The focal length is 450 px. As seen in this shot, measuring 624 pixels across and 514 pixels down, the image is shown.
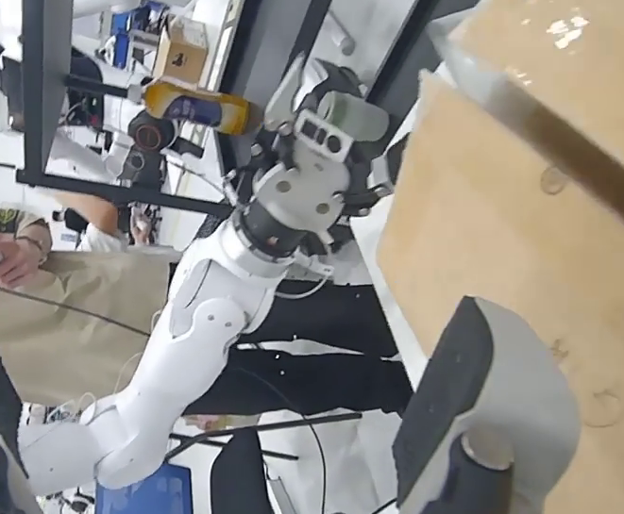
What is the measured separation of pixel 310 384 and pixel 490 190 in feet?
2.932

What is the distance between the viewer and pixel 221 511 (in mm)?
1288

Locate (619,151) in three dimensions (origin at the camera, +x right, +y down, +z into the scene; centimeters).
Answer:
(9.8, -3.3, 15.9)

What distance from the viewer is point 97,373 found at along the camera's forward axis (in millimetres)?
778

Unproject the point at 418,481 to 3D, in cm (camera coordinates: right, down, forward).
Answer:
(1.8, 3.9, 7.9)

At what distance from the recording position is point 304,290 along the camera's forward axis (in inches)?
40.92

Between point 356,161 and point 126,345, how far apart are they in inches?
23.64

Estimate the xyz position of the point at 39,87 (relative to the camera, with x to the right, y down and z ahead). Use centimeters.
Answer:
(-35.5, -22.0, 55.0)

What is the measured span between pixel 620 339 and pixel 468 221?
82 mm

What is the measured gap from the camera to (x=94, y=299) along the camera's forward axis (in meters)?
0.810

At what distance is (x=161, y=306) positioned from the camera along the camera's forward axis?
83.1 cm

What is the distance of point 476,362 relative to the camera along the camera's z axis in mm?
87

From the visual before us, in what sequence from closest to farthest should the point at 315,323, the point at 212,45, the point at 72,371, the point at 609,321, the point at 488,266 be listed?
1. the point at 609,321
2. the point at 488,266
3. the point at 72,371
4. the point at 315,323
5. the point at 212,45

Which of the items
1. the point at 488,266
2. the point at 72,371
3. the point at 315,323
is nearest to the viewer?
the point at 488,266

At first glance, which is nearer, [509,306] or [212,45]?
[509,306]

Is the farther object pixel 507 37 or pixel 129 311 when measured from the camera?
pixel 129 311

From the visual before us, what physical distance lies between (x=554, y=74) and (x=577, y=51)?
0.034ft

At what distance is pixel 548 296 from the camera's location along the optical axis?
0.189m

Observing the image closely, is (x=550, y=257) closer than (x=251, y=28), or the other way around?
(x=550, y=257)

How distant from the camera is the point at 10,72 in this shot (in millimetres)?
1159

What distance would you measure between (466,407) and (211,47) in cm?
154.9

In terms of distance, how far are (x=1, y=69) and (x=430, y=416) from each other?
5.183 ft

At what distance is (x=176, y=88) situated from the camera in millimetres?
759
